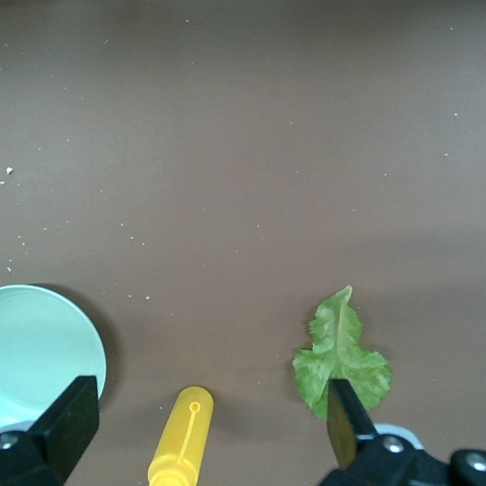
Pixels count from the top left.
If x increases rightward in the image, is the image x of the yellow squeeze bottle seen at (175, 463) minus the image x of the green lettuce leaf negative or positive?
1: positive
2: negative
2

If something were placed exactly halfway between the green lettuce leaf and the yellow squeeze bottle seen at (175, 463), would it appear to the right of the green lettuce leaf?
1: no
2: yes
1

